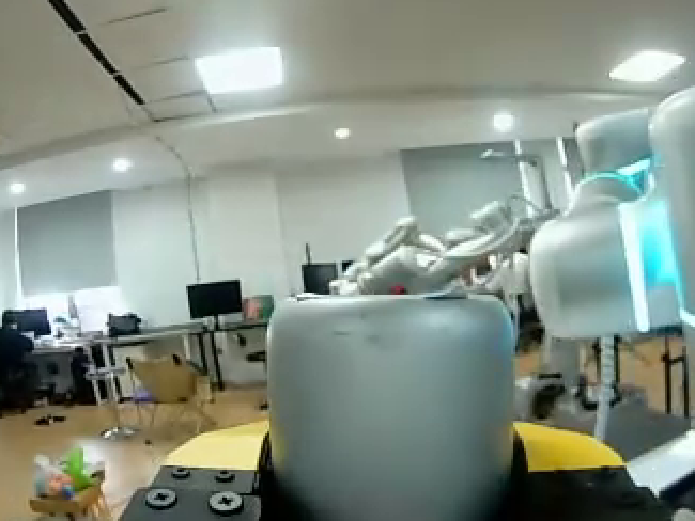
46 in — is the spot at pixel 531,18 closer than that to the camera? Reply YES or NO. NO
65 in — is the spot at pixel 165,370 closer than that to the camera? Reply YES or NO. NO
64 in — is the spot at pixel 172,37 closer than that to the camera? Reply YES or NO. NO
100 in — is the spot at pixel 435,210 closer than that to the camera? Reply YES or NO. NO
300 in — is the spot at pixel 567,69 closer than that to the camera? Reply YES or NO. YES
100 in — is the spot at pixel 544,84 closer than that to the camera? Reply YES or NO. NO
